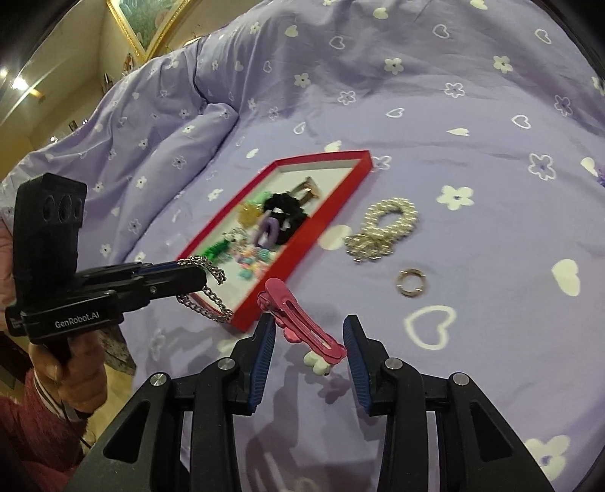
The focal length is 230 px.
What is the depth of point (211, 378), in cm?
6.8
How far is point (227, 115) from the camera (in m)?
0.679
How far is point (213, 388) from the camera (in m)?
0.064
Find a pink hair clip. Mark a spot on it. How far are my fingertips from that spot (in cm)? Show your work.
Where the fingertips would meet: pixel (309, 324), depth ≈ 12.9 cm
Pink hair clip: pixel (302, 321), depth ≈ 12.1 cm
Ahead = object depth - fingertip depth = 12.1 - 12.9 = -0.8 cm
Right of the fingertips ≈ -0.4 cm
Down from the fingertips ≈ -0.4 cm
Distance = √(ahead² + right² + down²) = √((-0.8)² + (-0.4)² + (-0.4)²) = 1.0 cm
